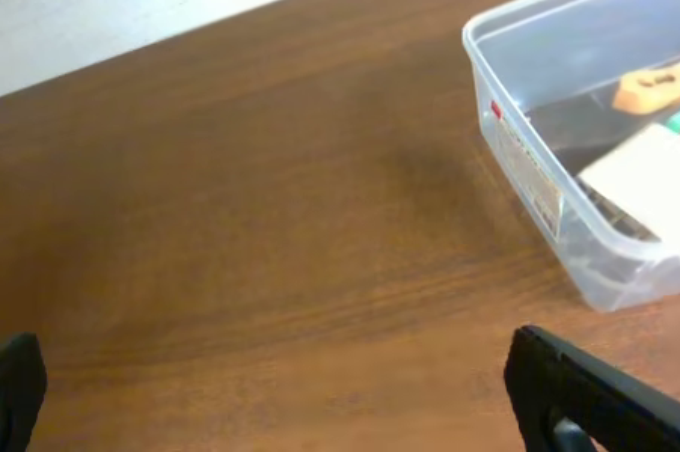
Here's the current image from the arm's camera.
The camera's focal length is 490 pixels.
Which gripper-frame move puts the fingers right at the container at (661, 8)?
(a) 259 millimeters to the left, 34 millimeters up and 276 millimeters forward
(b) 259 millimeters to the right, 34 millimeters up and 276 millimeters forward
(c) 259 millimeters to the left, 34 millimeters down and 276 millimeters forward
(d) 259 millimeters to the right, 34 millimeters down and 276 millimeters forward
b
